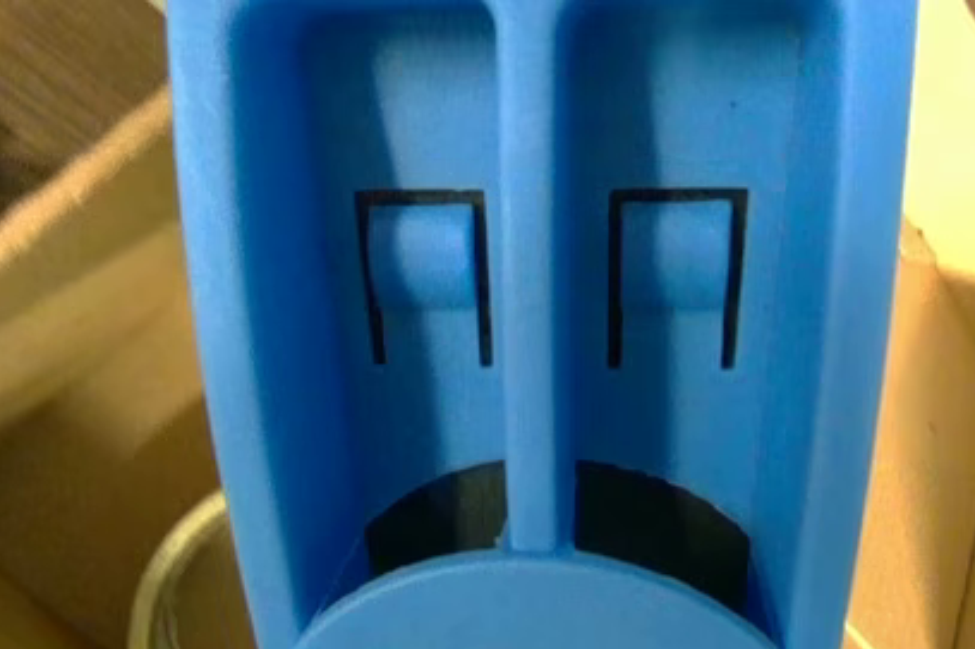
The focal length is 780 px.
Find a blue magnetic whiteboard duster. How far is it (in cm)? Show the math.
Pixel: (542, 202)
Endpoints: (214, 431), (873, 431)
Span in the image = 873 - 214 = 659 px
Real span ≈ 5.2 cm
Distance = focal length × real span / span in the image = 780 × 5.2 / 659 = 6.2 cm
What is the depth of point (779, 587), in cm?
6.6
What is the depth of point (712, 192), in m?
0.063
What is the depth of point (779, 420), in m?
0.065
